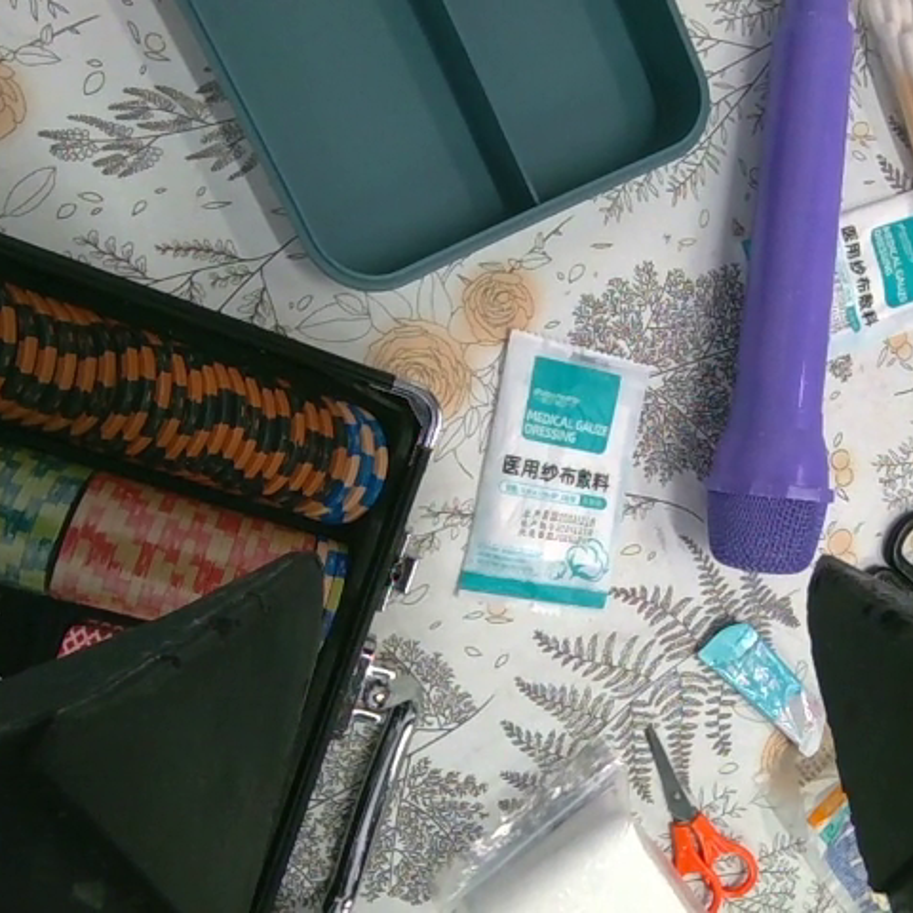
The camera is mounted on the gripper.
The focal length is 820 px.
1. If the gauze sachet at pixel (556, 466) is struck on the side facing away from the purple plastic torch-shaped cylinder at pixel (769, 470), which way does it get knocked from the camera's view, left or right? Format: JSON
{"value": "right"}
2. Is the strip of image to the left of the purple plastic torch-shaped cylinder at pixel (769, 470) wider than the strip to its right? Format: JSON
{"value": "yes"}
